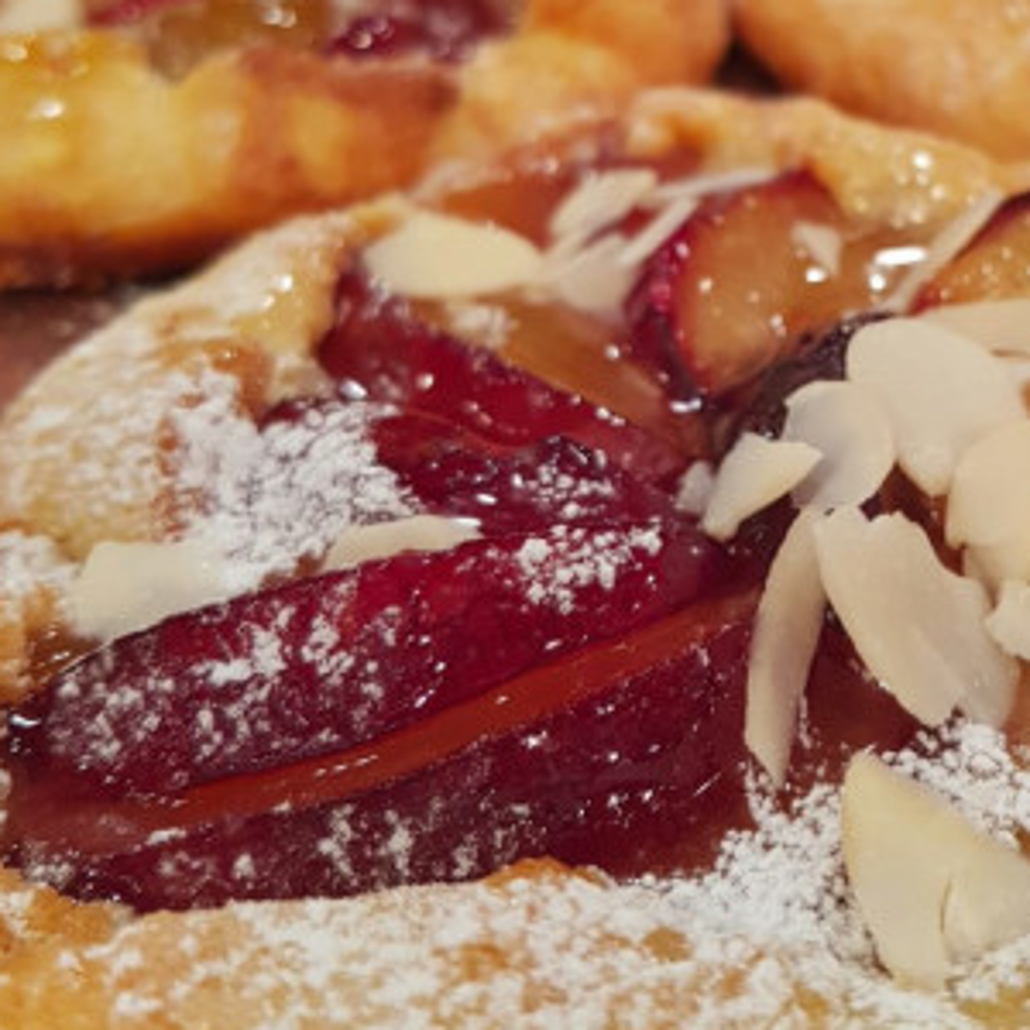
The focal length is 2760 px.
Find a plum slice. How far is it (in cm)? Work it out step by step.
Position in the image: (444, 787)
Edges: (25, 870), (739, 719)
Span in pixels = √((739 − 25)² + (870 − 719)²) = 730 px
Real span ≈ 5.0 cm
Depth = focal length × real span / span in pixels = 2760 × 5.0 / 730 = 18.9 cm
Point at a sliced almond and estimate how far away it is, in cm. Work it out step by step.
Position in the image: (784, 647)
Edges: (770, 781), (805, 513)
Span in pixels = √((805 − 770)² + (781 − 513)²) = 270 px
Real span ≈ 1.9 cm
Depth = focal length × real span / span in pixels = 2760 × 1.9 / 270 = 19.4 cm
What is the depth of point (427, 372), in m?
0.229
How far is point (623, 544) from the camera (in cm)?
19.9
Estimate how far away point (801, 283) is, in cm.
24.0
